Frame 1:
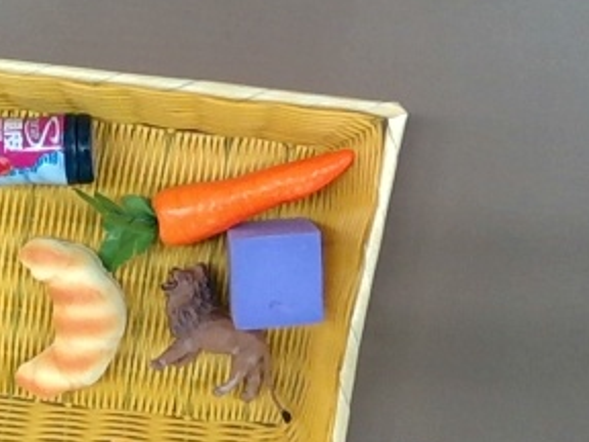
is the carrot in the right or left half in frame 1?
left
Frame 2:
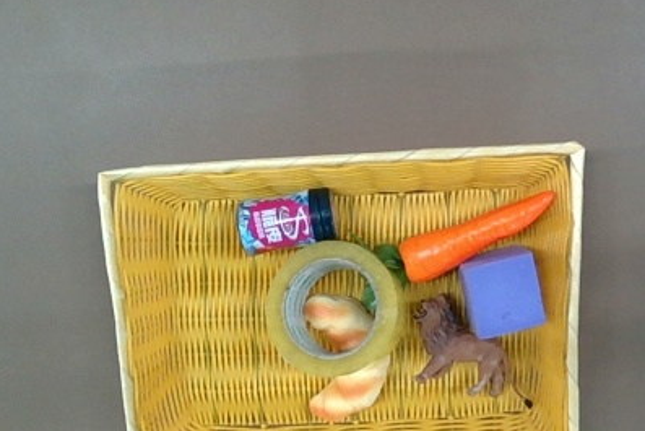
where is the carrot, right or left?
right
